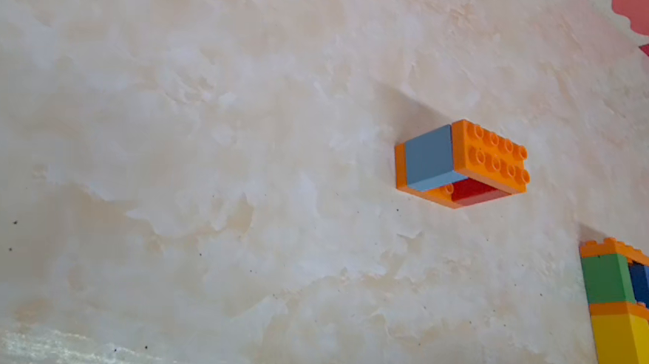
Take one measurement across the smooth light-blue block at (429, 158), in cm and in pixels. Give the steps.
Actual size ≈ 3.5 cm
Opposite edges: (423, 135), (437, 186)
Size in the image = √((437 - 423)² + (186 - 135)²) = 53 px
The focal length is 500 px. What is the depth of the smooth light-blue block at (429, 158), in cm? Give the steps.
Depth = focal length × actual size / size in the image = 500 × 3.5 / 53 = 33.0 cm
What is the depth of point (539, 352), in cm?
38.5
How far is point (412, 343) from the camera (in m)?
0.316
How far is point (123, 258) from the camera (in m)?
0.233
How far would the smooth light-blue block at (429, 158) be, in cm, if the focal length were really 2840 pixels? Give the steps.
Depth = focal length × actual size / size in the image = 2840 × 3.5 / 53 = 187.5 cm
